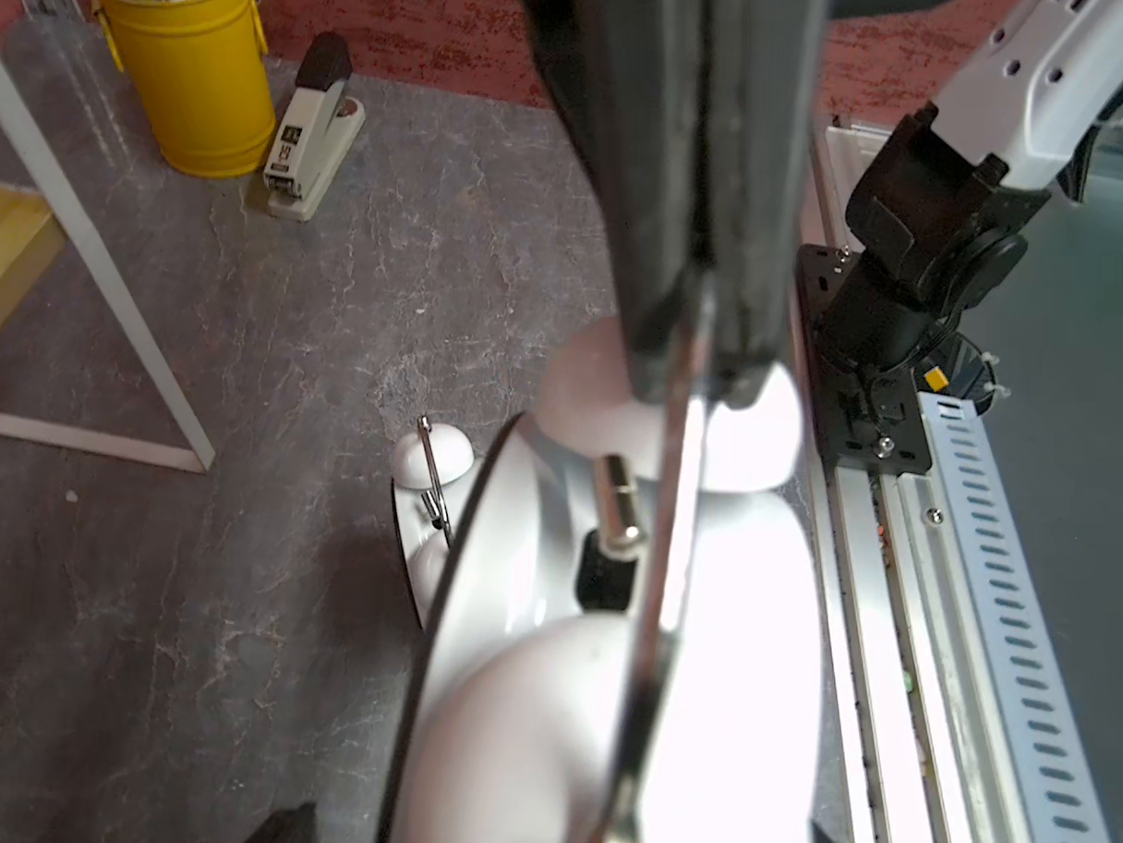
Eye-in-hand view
1. If a hook dragged the stapler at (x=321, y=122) horizontally until it lined up with the picture's centre, would it move left or right?
(a) right
(b) left
(a)
2. If every pixel's y were replaced by height minus y, which side would the stapler land on, left or right?
(a) left
(b) right
(a)
